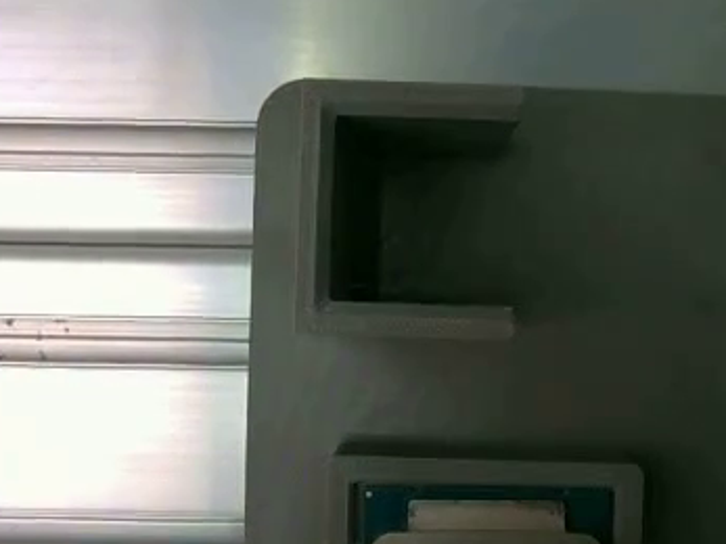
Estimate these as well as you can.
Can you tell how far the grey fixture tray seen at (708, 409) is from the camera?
6.2 inches or so.
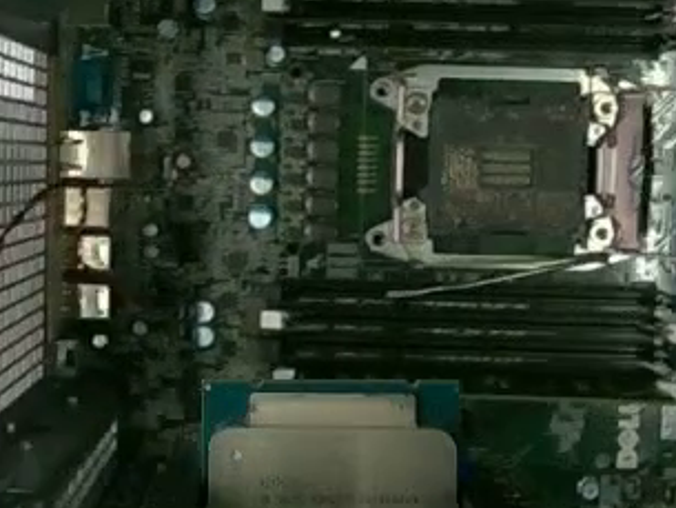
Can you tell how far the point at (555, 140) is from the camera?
13.0 inches or so.
